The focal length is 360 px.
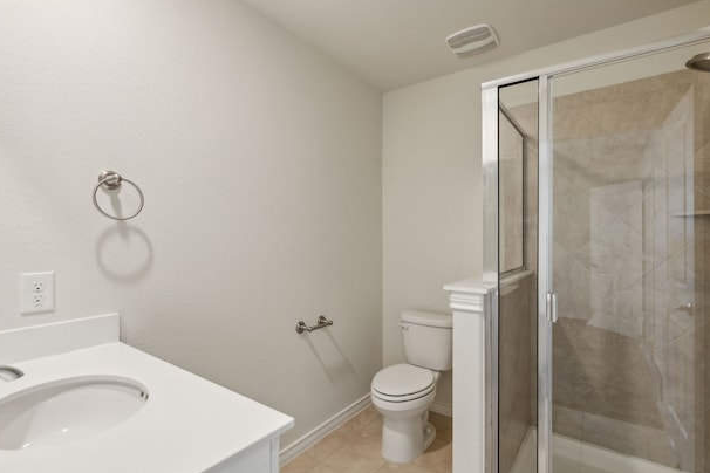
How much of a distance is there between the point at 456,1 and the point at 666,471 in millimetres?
2283

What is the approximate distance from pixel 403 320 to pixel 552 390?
1004 millimetres

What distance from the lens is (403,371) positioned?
2.13 m

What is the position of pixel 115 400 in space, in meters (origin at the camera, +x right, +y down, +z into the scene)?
(-0.64, 0.44, 0.96)

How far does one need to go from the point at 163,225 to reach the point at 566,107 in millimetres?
1754

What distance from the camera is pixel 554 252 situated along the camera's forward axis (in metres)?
1.53

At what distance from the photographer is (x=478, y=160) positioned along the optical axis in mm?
2344

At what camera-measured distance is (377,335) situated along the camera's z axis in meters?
2.70

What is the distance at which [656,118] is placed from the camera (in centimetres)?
141

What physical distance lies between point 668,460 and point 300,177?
2.14 meters

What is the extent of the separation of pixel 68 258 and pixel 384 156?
6.81ft

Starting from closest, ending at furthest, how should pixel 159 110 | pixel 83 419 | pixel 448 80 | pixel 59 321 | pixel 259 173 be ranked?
pixel 83 419 → pixel 59 321 → pixel 159 110 → pixel 259 173 → pixel 448 80

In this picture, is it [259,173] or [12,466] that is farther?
[259,173]

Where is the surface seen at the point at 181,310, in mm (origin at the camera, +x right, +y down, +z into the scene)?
(-735, 315, 1518)

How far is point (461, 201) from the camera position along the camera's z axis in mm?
2414

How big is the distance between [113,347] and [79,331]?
11cm

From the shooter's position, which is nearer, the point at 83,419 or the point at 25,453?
the point at 25,453

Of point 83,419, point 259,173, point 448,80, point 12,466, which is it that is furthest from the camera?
point 448,80

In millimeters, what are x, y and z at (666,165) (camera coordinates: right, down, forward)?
(1232, -280, 1394)

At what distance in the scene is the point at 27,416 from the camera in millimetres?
880

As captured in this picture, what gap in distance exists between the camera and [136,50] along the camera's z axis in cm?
138

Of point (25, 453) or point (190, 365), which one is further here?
point (190, 365)

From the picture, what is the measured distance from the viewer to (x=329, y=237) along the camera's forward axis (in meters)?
2.26
